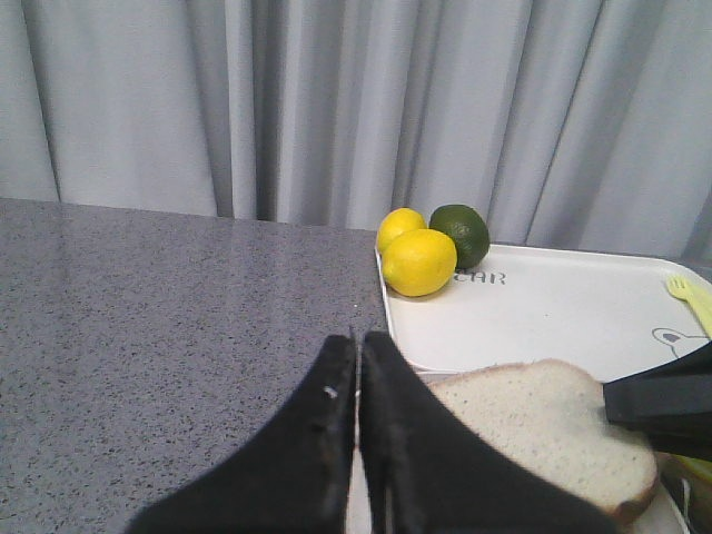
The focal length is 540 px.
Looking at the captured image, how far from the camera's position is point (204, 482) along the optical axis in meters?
0.064

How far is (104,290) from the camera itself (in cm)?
50.2

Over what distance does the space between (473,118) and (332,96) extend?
0.178 meters

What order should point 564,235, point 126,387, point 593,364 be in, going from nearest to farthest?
point 126,387 < point 593,364 < point 564,235

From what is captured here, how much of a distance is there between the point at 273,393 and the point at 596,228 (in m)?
0.560

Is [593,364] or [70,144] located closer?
[593,364]

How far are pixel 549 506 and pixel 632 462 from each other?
0.830ft

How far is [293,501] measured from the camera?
0.061 m

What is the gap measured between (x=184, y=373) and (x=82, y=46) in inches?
17.37

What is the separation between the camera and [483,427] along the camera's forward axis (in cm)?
28.9

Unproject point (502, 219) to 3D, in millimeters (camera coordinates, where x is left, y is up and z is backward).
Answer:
(-191, 30, -720)

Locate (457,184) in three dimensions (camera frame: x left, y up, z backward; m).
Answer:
(-0.128, 0.074, -0.693)

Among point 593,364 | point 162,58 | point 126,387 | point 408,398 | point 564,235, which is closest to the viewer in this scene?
point 408,398

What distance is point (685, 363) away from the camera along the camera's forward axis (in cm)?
26.8

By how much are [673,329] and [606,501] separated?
343mm

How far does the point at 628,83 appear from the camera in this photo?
67.8 centimetres

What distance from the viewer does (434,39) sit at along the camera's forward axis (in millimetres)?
654

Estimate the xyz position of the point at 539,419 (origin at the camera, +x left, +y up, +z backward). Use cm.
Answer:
(-9.7, -9.5, -29.4)

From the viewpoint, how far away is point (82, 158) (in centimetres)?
68.5

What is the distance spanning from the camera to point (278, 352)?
43.8 centimetres

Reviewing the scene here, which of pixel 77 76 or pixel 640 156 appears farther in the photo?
pixel 640 156

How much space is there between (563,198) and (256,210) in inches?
15.86

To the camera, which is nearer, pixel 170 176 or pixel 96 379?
pixel 96 379
